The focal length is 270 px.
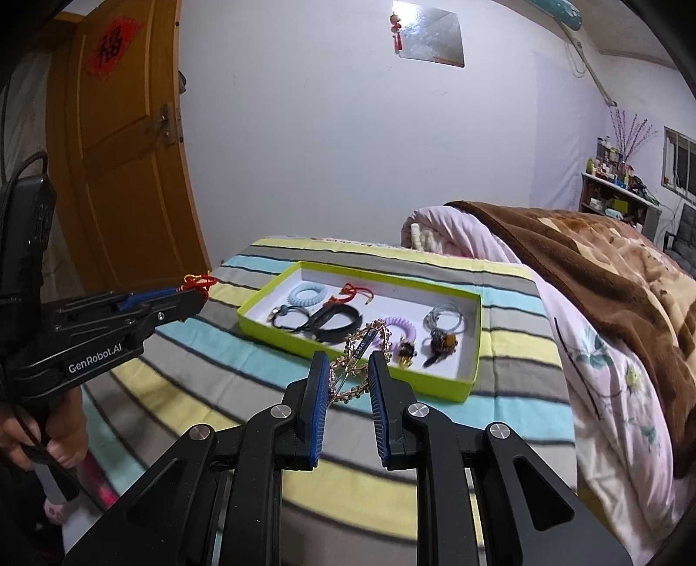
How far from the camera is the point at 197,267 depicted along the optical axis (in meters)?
1.064

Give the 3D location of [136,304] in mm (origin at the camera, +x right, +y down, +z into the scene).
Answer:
(-133, 8, 131)

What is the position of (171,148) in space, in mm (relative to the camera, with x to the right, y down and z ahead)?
(-678, -559, 763)

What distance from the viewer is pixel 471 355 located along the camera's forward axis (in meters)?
0.267

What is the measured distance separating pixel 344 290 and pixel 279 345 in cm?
13.3

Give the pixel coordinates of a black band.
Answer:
(337, 322)

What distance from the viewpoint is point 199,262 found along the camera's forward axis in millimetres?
1047

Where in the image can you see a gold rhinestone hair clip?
[355, 366]

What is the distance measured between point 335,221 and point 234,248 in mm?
586

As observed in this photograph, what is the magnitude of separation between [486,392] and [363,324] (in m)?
0.166

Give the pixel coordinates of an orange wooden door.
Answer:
(126, 161)

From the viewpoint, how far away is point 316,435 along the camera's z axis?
7.0 cm

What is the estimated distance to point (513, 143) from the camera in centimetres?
123.5

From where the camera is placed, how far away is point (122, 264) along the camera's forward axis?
1.029m

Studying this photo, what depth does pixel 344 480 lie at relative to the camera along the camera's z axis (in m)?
0.174

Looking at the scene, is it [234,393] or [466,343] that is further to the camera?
[466,343]

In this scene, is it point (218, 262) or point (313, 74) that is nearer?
point (313, 74)

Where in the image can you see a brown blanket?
(609,270)

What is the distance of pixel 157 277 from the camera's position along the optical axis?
3.564 ft

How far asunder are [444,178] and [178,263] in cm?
144.2

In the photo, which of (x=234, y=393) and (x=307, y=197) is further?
(x=307, y=197)
